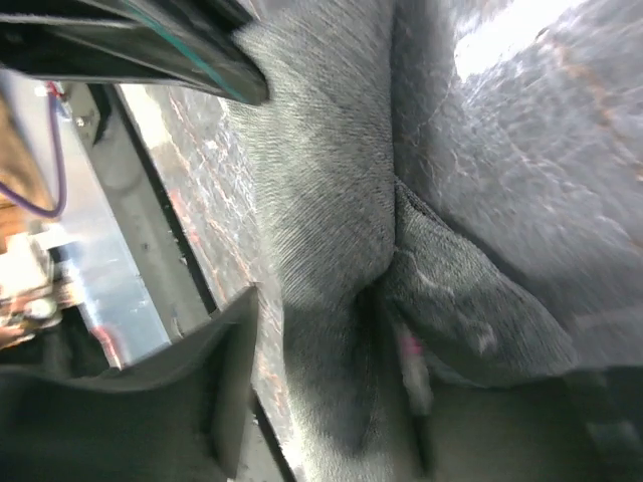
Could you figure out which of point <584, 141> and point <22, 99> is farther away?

Point <22, 99>.

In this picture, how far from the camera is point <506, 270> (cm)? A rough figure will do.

Approximately 12 centimetres.

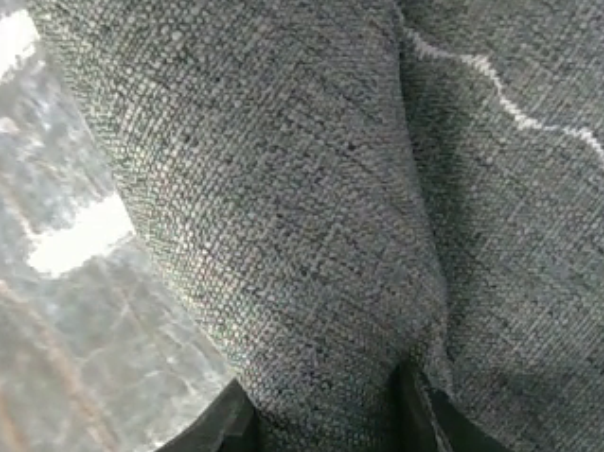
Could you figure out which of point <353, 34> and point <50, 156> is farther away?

Point <50, 156>.

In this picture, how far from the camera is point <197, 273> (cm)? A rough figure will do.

Approximately 12 centimetres.

